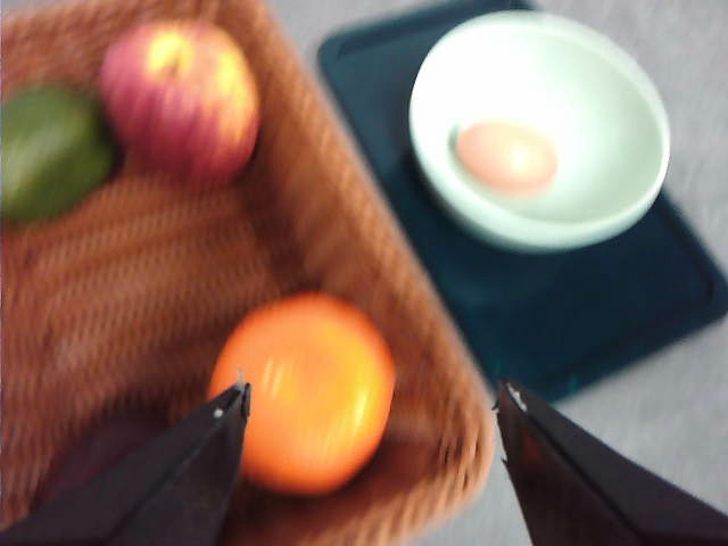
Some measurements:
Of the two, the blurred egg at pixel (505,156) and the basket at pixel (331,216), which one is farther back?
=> The blurred egg is further away.
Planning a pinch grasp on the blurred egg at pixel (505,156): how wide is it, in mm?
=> I'd put it at 64 mm.
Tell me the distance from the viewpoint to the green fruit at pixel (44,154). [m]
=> 0.236 m, roughly.
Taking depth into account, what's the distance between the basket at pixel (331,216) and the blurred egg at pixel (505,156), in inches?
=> Looks like 4.9 in.
